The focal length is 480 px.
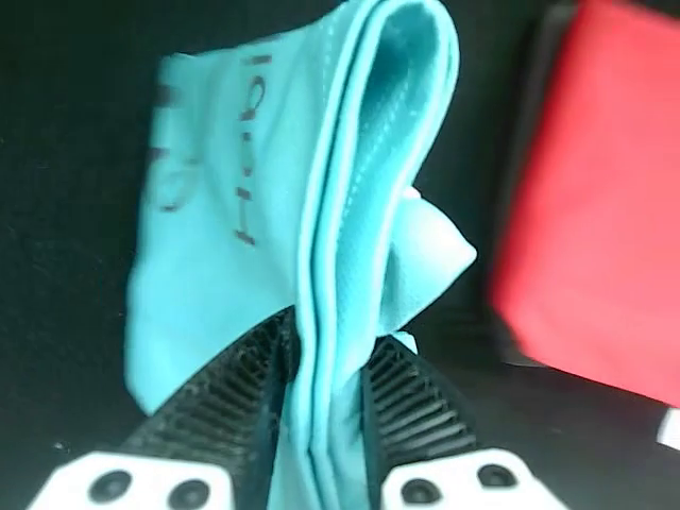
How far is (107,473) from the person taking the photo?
0.246 ft

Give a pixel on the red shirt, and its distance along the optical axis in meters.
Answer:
[595, 223], 0.166 meters

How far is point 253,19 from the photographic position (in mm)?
212

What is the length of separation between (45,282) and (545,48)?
0.257 metres

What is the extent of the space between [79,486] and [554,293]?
15.1cm

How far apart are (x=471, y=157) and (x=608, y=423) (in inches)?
6.18

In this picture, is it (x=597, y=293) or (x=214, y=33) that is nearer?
(x=597, y=293)

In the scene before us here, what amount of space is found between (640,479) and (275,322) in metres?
0.242

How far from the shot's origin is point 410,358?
113 millimetres

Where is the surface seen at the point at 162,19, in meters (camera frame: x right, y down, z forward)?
(-0.082, -0.104, 0.212)

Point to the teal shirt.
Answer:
[245, 235]

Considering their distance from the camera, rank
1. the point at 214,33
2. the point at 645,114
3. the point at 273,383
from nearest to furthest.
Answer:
the point at 273,383
the point at 645,114
the point at 214,33

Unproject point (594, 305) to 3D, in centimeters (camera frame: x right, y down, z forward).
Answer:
(8.6, 1.7, 16.8)

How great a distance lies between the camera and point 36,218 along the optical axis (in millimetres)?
228

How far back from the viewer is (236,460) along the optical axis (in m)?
0.084

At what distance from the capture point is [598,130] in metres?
0.165

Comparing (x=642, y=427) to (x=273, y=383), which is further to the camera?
(x=642, y=427)

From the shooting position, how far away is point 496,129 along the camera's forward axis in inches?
8.72

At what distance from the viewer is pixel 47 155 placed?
22.3 cm
